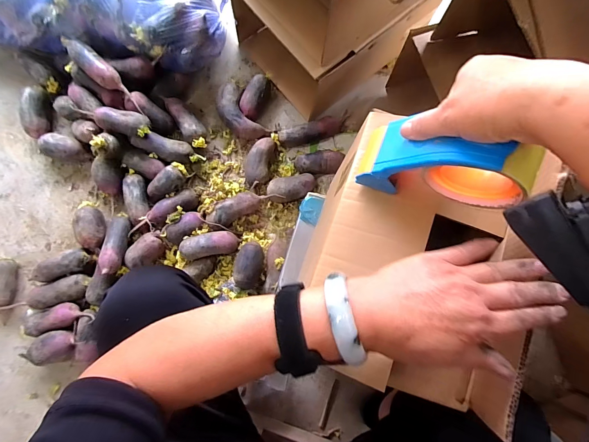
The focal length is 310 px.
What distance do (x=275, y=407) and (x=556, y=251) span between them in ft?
2.243

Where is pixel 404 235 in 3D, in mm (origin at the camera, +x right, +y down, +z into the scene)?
(120, 16, 342)

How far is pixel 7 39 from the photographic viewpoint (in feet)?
2.633

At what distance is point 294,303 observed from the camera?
0.803 ft

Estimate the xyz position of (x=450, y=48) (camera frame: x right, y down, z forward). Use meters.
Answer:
(0.334, -0.368, 0.671)

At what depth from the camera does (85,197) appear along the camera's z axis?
0.817 metres

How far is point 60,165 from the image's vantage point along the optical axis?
0.835m

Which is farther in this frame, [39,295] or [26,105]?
[26,105]

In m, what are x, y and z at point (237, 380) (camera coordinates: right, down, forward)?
(-0.044, 0.123, 0.242)

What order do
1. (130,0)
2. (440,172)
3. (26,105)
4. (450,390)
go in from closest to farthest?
(440,172), (450,390), (130,0), (26,105)

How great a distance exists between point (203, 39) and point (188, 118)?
0.184 m

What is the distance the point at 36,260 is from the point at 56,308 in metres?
0.168

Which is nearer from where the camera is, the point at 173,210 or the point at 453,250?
the point at 453,250

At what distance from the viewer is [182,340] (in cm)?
23.4

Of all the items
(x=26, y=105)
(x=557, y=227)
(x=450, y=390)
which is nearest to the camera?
(x=557, y=227)

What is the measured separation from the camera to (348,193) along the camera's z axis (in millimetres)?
365

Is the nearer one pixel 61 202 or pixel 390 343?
pixel 390 343

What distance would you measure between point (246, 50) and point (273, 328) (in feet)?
2.830

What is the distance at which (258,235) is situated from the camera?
30.33 inches

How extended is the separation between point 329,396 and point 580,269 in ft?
2.124

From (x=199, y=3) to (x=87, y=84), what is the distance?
326 millimetres

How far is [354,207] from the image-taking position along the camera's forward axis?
360 millimetres

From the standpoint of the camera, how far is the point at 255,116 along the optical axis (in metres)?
0.823
